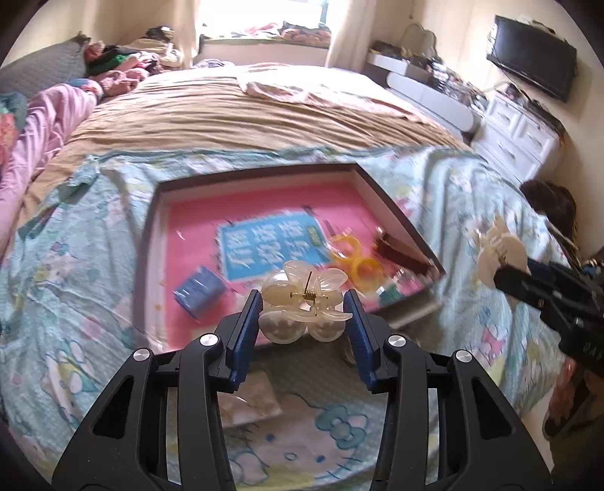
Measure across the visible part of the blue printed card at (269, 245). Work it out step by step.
True size ≈ 12.5 cm
Endpoints: (218, 256), (323, 234)
Apparent size = √((323 − 218)² + (256 − 234)²) = 107 px
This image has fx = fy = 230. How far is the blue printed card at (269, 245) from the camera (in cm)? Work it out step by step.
Depth = focal length × true size / apparent size = 230 × 12.5 / 107 = 26.9 cm
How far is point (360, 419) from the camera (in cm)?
14.9
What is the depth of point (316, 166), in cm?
33.8
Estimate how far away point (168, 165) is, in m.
0.358
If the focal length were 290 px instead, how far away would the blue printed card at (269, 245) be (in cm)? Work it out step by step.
Depth = focal length × true size / apparent size = 290 × 12.5 / 107 = 33.9 cm
